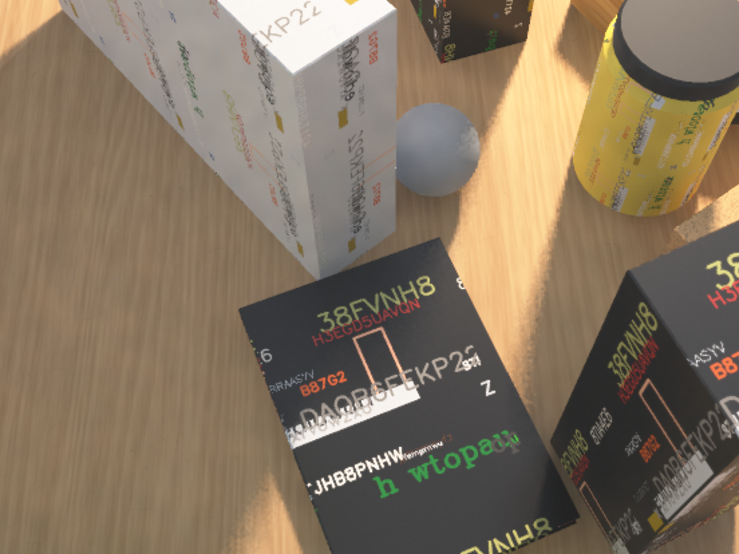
what is distance between the ball seen at column 435, row 150 and the book seen at column 404, row 426
(in inches) 6.4 inches.
Find the difference in distance from the camera, the point at column 54, row 15 versus the point at column 724, row 209. (in inches) 5.5 inches.
Can you tell if the ball seen at column 435, row 150 is more than 10 inches away from the camera? Yes or no? Yes.
How far apart, point to point, are the point at column 724, row 410 and the point at column 724, row 209 in inches? 9.8 inches.
What's the z-distance of the point at column 671, row 141 from the camera in inches? 20.8 inches.
